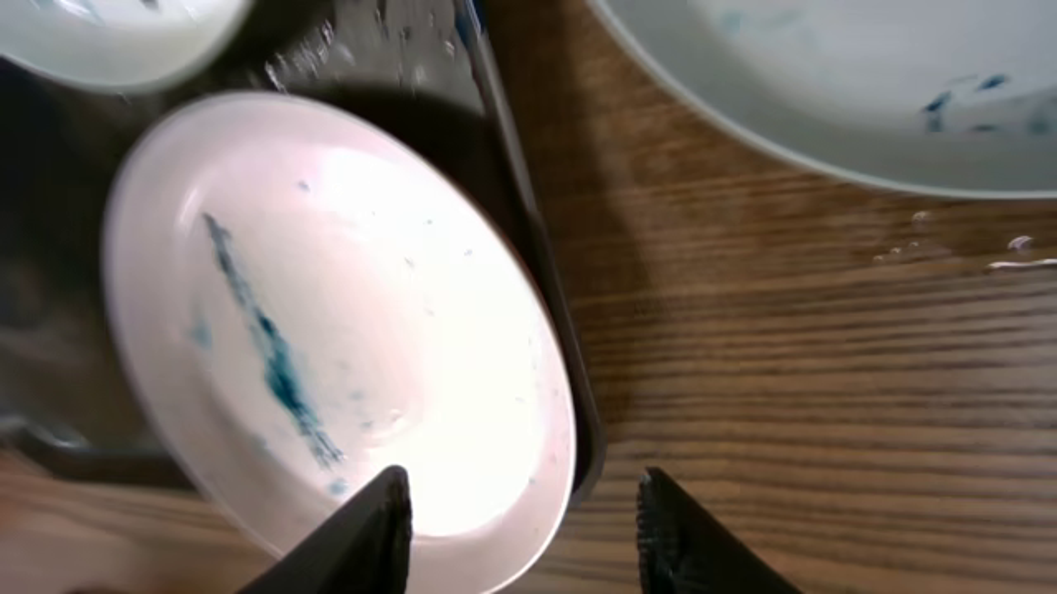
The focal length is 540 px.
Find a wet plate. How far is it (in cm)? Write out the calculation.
Location: (339, 348)
Endpoints: (130, 157), (549, 540)
Apparent size = √((549 - 130)² + (540 - 157)²) = 568 px
Physical size ≈ 18.8 cm
Depth = focal length · physical size / apparent size = 540 · 18.8 / 568 = 17.9 cm
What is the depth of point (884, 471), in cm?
15.2
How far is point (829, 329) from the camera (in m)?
0.14
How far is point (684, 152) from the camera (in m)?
0.13
